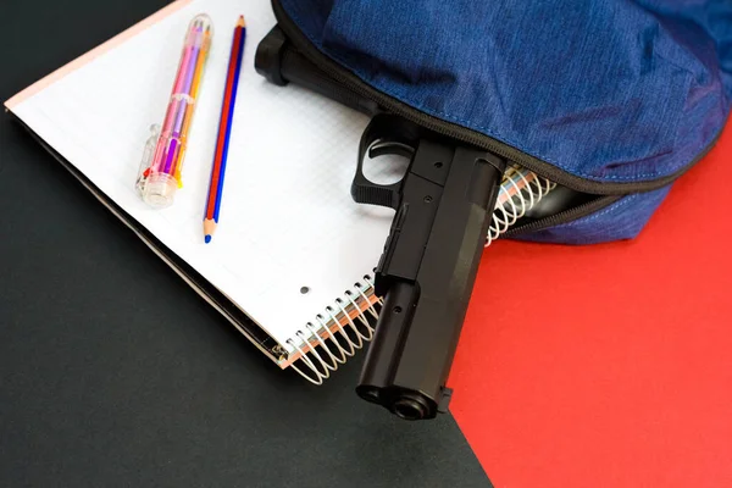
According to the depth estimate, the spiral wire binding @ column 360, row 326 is 78.2 cm from the camera.
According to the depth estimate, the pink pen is 81.1 cm from the camera.
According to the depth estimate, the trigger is 78.7 cm from the camera.
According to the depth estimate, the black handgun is 70.9 cm from the camera.
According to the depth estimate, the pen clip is 80.4 cm from the camera.
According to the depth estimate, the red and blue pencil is 80.8 cm from the camera.
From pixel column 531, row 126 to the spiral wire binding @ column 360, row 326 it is 17.6 cm.
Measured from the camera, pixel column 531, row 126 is 75.1 cm away.
